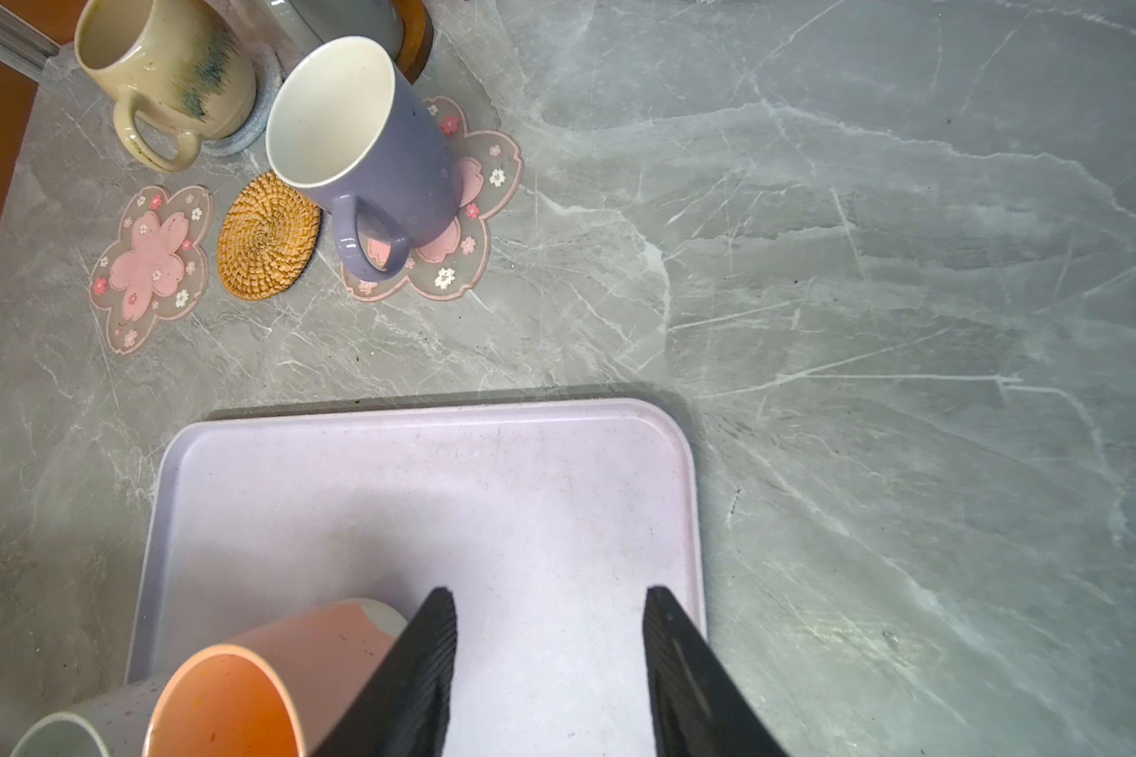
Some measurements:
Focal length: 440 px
Question: Which is the more faraway one, the beige mug seen at (158, 47) or the flower coaster seen at (149, 277)?
Answer: flower coaster

Question: open gripper how much for the lavender mug seen at (346, 94), in inches?
Answer: 3.2

Question: I'd like to know the distance between the flower coaster seen at (149, 277) and the beige mug seen at (158, 47). Use inches.
Answer: 7.1

